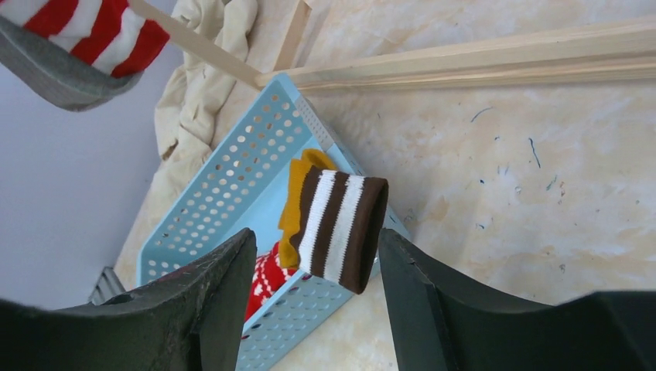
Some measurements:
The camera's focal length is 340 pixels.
Distance the end effector must still advance to draw even with the red-and-white striped sock near [85, 27] (centimeters)? 16.4 cm
Distance the end effector must still advance to draw even with the grey sock near [54, 73] (centimeters)? 14.2 cm
How much left-right adjustment before the fingers are lined up with the red-and-white striped sock near [85, 27] (centimeters)? Left 17.2 cm
Lateral shift needed to align the end effector with the grey sock near [54, 73] (centimeters)? Left 19.8 cm
